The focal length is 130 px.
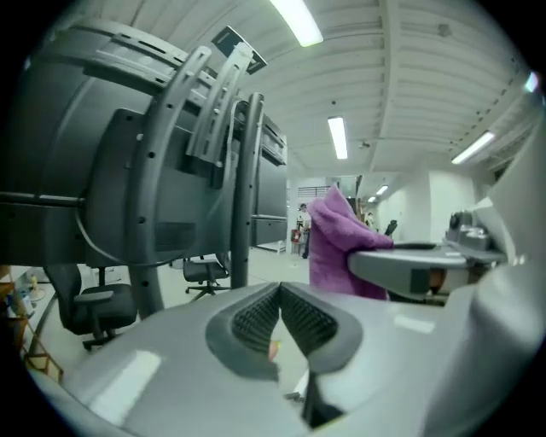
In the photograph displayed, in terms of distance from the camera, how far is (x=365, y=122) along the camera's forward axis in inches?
63.73

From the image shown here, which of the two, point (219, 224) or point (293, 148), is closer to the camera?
point (219, 224)

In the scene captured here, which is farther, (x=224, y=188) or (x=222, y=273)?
(x=222, y=273)

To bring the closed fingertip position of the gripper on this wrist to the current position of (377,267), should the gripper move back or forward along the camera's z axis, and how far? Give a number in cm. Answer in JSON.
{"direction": "back", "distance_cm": 2.7}

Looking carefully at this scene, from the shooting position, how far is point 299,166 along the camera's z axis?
3.639 m

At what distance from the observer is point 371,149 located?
232.0 cm

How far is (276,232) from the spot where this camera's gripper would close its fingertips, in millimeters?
477

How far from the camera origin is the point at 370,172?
3.112m

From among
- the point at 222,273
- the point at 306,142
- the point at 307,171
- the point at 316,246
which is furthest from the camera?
the point at 307,171

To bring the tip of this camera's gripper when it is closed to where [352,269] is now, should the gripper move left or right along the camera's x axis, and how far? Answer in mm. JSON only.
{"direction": "right", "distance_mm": 66}

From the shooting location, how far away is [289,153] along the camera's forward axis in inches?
117.61

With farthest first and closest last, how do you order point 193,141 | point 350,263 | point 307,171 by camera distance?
1. point 307,171
2. point 193,141
3. point 350,263

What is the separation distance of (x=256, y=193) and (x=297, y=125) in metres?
2.308

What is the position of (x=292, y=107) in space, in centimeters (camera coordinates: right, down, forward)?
(27.3, -174.2, 163.6)

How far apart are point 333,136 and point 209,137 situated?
2.094 meters

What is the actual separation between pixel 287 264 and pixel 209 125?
3144 mm

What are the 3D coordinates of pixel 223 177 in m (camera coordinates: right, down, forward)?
(-0.140, -0.109, 0.327)

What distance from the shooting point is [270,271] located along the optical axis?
257.6cm

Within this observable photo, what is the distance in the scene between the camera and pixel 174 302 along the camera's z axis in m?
1.202

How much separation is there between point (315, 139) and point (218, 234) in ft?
9.532

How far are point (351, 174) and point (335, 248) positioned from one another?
13.720 ft

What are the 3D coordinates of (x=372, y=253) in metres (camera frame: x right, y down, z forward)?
(0.081, 0.030, 0.090)

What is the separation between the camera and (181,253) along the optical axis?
0.241 metres

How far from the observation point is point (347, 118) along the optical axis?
1651 millimetres

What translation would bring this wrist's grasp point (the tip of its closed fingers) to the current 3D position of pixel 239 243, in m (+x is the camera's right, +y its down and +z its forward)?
(-0.092, 0.007, 0.186)

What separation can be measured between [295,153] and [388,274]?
3.524m

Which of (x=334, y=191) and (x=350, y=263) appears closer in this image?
(x=350, y=263)
